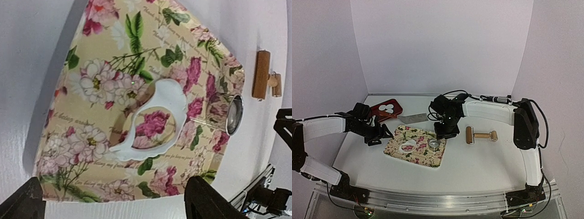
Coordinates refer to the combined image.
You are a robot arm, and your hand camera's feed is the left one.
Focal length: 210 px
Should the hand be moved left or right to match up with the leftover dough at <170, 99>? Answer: right
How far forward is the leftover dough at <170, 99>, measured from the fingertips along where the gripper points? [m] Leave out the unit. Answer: 0.123
